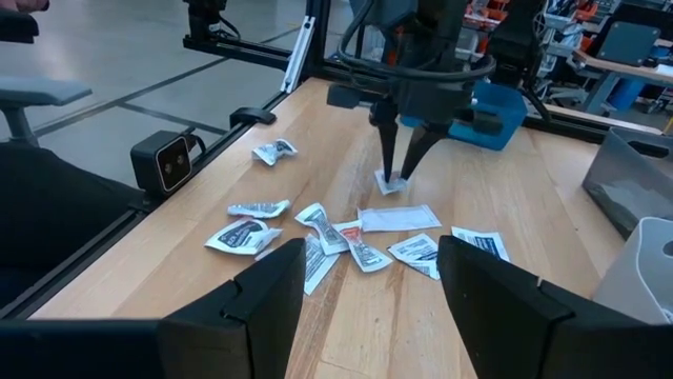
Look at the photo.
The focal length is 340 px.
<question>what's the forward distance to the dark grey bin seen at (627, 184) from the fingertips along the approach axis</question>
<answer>0.272 m.</answer>
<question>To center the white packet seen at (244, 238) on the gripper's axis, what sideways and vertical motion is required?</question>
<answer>0.092 m to the left; 0.085 m down.</answer>
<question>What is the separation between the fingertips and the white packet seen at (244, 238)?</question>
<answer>0.204 m.</answer>
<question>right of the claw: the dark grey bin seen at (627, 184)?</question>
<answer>Yes.</answer>
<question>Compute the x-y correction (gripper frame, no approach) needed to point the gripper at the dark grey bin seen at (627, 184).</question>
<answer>0.322 m to the right; 0.075 m down.</answer>
